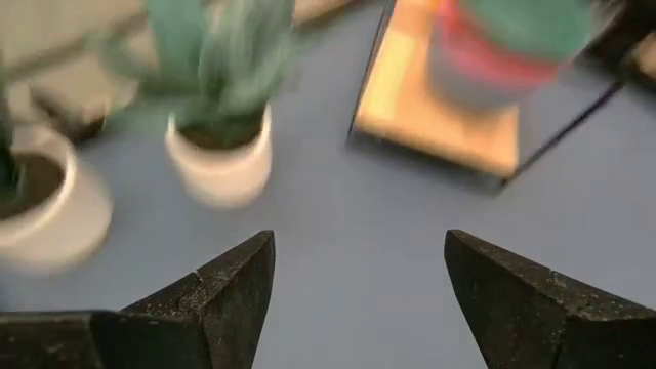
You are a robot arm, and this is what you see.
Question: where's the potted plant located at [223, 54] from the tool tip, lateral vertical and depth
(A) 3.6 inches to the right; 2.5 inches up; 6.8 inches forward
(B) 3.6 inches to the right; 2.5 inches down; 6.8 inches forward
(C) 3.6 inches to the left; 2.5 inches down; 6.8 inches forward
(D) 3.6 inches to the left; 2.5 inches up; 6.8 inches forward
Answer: (D)

